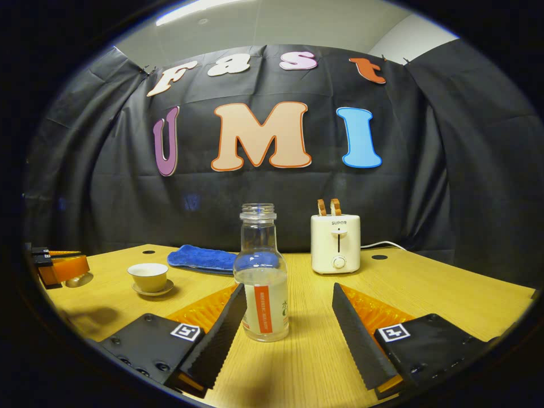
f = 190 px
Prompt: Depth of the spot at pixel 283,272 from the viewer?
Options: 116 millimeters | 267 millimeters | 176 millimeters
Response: 176 millimeters

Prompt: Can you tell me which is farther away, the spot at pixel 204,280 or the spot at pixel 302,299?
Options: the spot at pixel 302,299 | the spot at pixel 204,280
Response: the spot at pixel 204,280

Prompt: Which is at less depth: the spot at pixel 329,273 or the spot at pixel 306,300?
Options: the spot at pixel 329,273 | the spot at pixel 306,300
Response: the spot at pixel 306,300

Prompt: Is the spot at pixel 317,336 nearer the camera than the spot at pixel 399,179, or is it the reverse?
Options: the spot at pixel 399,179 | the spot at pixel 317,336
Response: the spot at pixel 317,336

